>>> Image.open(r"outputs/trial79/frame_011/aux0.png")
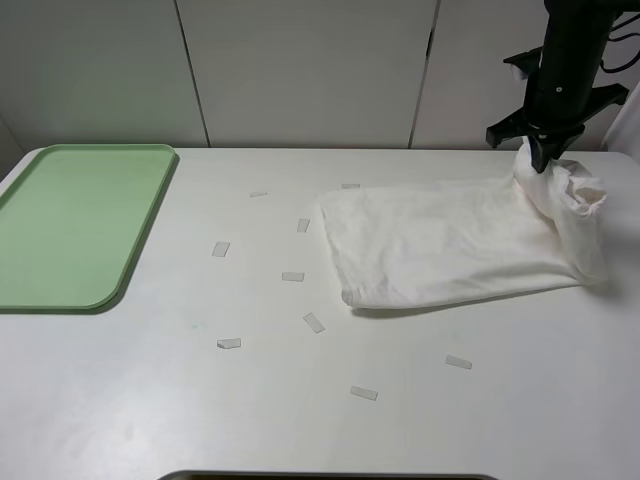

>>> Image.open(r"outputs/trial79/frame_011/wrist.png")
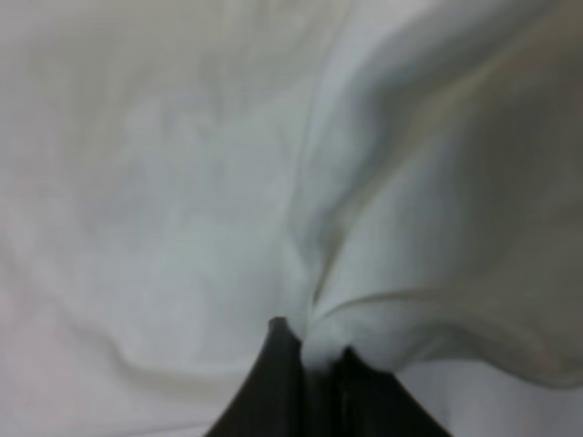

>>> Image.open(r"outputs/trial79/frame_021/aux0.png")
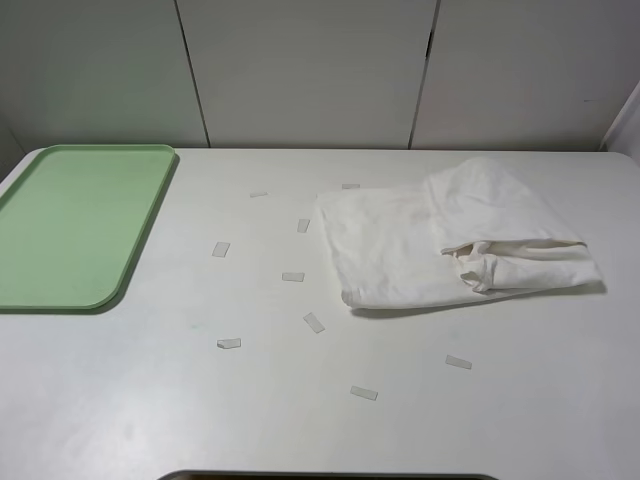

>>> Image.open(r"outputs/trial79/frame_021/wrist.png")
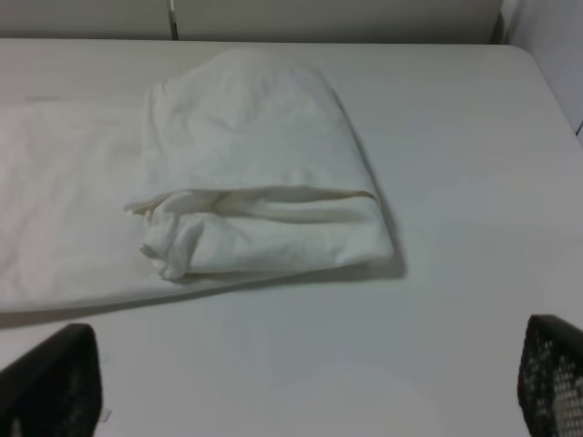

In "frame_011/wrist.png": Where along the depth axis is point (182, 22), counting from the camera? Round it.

Maybe 0.20 metres.

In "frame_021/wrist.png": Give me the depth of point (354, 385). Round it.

Point (354, 385) sits about 0.38 metres away.

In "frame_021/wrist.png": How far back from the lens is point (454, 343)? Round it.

0.40 metres or so.

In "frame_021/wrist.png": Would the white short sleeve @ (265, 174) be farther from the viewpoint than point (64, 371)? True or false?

true

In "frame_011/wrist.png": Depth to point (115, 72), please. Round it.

0.20 metres.

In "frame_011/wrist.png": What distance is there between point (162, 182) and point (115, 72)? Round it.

It's about 0.04 metres.

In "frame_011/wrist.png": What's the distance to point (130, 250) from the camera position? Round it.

The depth is 0.22 metres.

